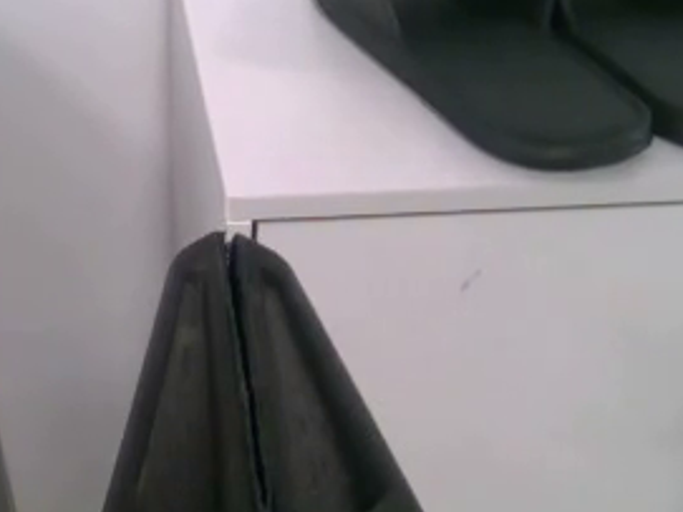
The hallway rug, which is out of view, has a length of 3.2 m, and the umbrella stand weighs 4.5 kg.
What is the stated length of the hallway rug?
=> The stated length of the hallway rug is 3.2 m.
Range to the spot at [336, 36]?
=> 39.0cm
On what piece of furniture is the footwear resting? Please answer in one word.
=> Cabinet
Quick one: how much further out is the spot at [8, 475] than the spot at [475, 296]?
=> 39.8cm
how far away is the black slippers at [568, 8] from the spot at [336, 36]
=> 9.9cm
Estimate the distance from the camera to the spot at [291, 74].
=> 35.9cm
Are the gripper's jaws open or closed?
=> Closed
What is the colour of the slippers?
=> Black
